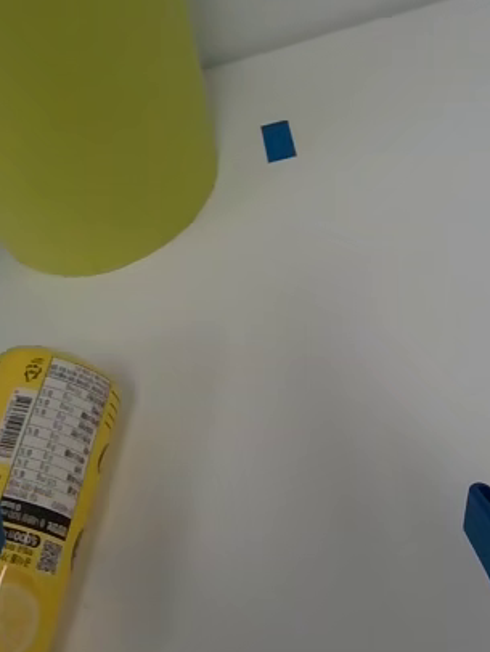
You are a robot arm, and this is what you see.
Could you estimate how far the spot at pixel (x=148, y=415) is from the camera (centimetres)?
Depth: 32.4 cm.

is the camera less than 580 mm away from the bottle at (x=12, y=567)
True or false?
True

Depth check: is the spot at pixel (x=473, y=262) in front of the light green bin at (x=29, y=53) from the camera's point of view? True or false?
False

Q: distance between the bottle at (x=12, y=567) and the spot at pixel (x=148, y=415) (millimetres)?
About 106 mm, straight-line.

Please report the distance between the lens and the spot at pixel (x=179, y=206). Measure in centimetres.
About 37.7 cm.

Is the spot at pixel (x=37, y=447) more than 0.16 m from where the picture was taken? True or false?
True

